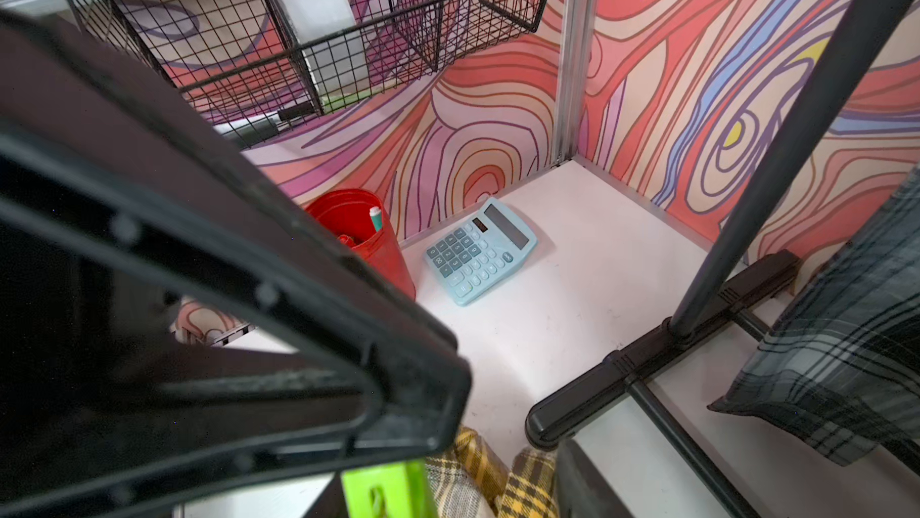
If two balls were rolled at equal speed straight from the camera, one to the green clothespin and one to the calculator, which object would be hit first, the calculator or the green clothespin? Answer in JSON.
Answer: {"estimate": "the green clothespin"}
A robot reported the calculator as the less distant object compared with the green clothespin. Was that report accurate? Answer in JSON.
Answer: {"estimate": "no"}
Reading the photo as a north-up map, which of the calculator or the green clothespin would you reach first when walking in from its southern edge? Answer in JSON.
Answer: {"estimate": "the green clothespin"}
